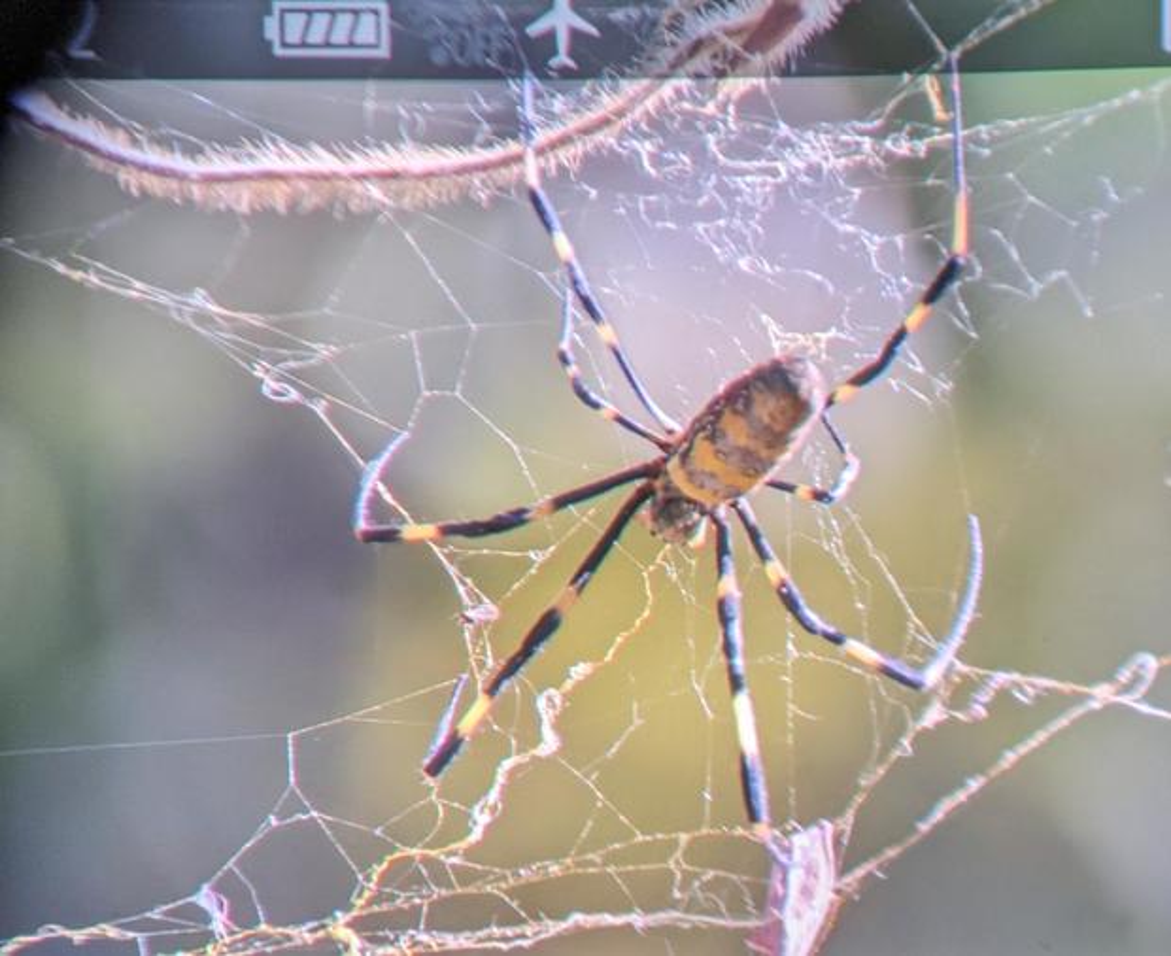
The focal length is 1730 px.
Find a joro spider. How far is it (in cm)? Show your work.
Location: (701, 482)
Endpoints: (441, 771), (956, 68)
Size in pixels = √((956 - 441)² + (771 - 68)²) = 871 px
Actual size ≈ 8.5 cm
Distance = focal length × actual size / size in pixels = 1730 × 8.5 / 871 = 16.9 cm
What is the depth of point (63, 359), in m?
0.173
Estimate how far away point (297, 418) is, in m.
0.173
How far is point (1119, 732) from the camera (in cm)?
17.5
